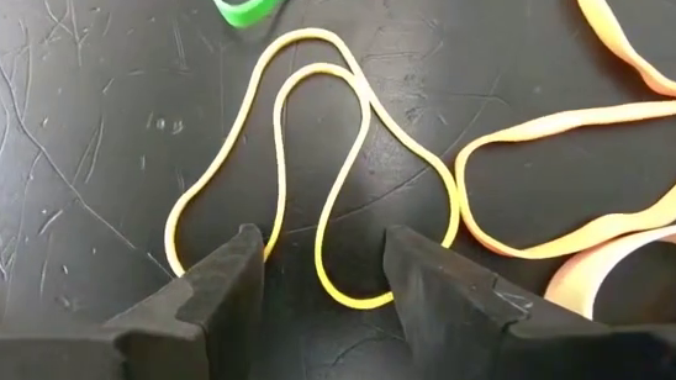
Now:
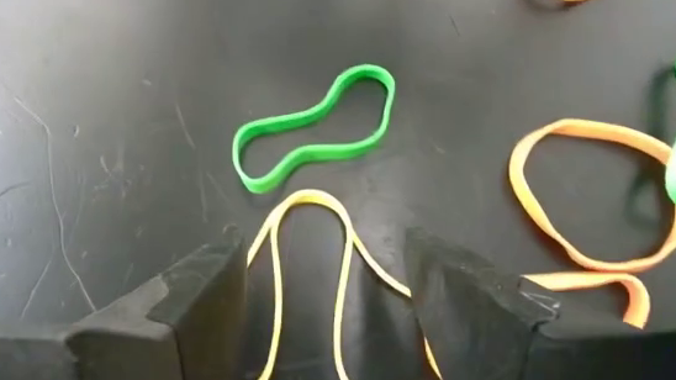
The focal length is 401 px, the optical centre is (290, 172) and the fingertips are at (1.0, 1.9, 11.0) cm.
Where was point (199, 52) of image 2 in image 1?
out of view
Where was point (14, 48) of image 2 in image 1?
out of view
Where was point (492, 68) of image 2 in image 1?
out of view
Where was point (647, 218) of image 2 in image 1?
out of view
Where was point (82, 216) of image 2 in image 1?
[34, 76]
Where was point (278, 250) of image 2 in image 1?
[277, 102]
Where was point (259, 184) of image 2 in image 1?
[243, 15]
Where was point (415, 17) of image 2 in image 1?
out of view
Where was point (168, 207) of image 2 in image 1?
[135, 58]
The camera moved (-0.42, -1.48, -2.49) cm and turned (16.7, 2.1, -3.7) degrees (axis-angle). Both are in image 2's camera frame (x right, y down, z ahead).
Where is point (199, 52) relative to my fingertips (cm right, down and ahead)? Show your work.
Same point in image 1: out of view, so can't triangulate
Estimated depth ≈ 17.0 cm
Right of the camera = (x - centre x) * depth / focal length = (199 - 290) * 17.0 / 401 = -3.9 cm
Down from the camera = (y - centre y) * depth / focal length = (52 - 172) * 17.0 / 401 = -5.1 cm
Offset = (right, down, depth) - fingertips = (-3.9, -5.1, 17.0) - (1.0, 1.9, 11.0) = (-4.9, -7.0, 6.0) cm
Between the fingers? no
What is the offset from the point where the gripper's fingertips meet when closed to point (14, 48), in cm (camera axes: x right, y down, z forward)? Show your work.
Same point in image 1: out of view, so can't triangulate
Estimated depth ≈ 17.2 cm
Right of the camera ≈ -12.0 cm
Down from the camera ≈ -5.4 cm
Offset = (right, down, depth) - fingertips = (-12.0, -5.4, 17.2) - (1.0, 1.9, 11.0) = (-13.0, -7.3, 6.2) cm
Between the fingers? no
